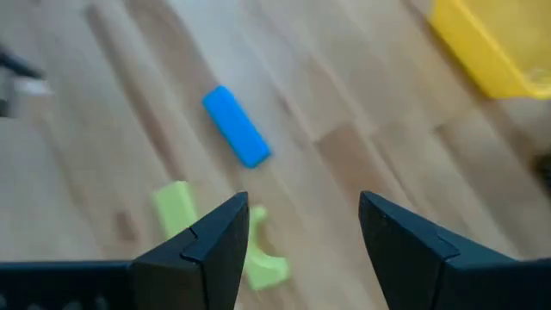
Once the photo is flipped top to bottom, which side of the frame holds the yellow bin seen at (517, 31), left or right? right
If I crop the image to keep only what lies right of the gripper, will the blue block seen at (220, 104) still be in the crop? no
If air were blown at the yellow bin seen at (517, 31) from the photo's middle outward, which way would the yellow bin seen at (517, 31) be pushed, right or left? right
